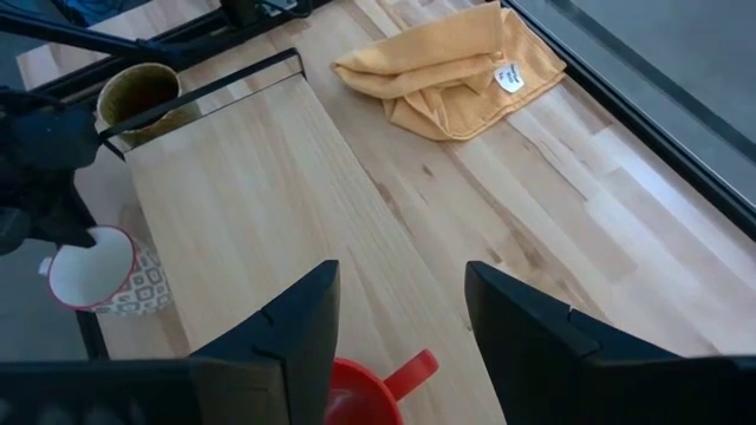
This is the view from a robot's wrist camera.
(1) Viewed from the camera, which direction does the handle at pixel <418, 370> move if it trades places with the white mug at pixel <106, 278>: right or left?
Solution: left
(2) Which edge of the image, left or right, should be trimmed inward to remove the white mug at pixel <106, 278> while keeping the handle at pixel <418, 370>?
Solution: left
(3) In a y-up frame laid over the photo, is the y component of the offset vector from the red mug at pixel <363, 396> toward the white mug at pixel <106, 278> negative or positive?
Solution: positive
(4) Reading the photo as a north-up map, which of the white mug at pixel <106, 278> or the red mug at pixel <363, 396> would you reach first when walking in from its northern edge?
Solution: the white mug
